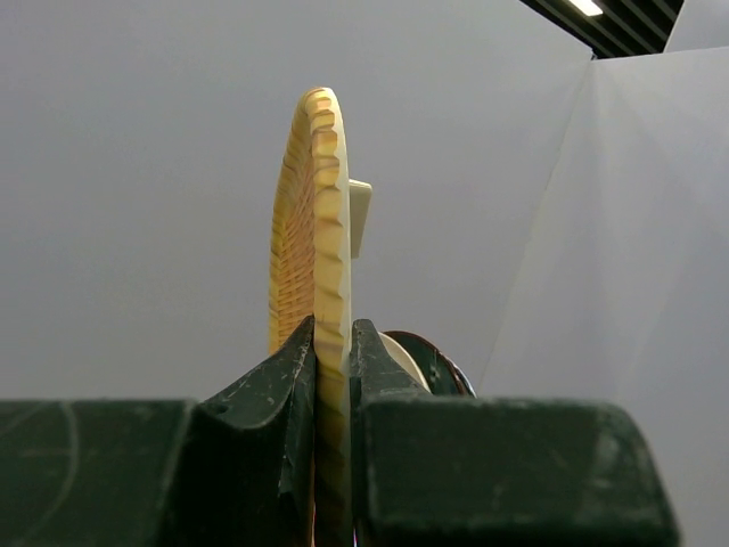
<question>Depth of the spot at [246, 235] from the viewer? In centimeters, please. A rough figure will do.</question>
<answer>56cm</answer>
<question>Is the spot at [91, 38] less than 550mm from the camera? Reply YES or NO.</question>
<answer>YES</answer>
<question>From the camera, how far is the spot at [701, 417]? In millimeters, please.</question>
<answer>582mm</answer>
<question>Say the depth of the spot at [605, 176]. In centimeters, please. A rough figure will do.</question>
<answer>72cm</answer>
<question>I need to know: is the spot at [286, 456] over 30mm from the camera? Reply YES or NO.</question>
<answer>YES</answer>
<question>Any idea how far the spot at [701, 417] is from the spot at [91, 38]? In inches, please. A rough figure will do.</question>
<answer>33in</answer>
